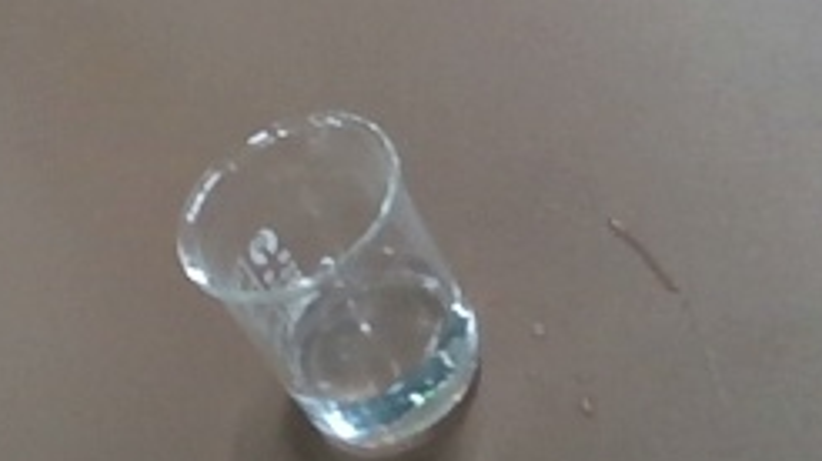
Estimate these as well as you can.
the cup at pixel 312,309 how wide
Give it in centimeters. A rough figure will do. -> Approximately 4 cm.
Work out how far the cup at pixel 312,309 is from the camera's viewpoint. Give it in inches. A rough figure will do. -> I'd say 10 in.
